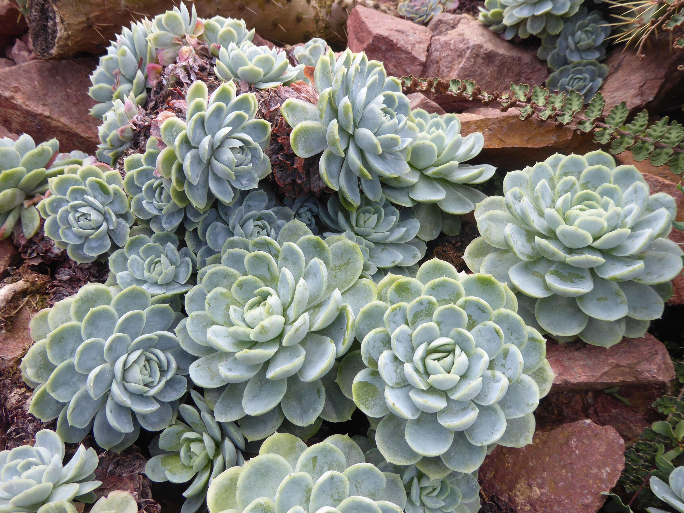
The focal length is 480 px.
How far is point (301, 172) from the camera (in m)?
0.395
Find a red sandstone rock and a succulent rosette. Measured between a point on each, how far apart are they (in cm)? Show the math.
Red sandstone rock: at (609, 363), depth: about 36.4 cm
Succulent rosette: at (272, 327), depth: about 30.0 cm
Gap across the image: about 24.7 cm
Depth gap = 36.4 - 30.0 = 6.4 cm
Total distance = sqrt(gap across the image^2 + depth gap^2) = sqrt(24.7^2 + 6.4^2) = 25.5 cm
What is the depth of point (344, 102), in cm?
35.2
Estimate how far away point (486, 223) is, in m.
0.389
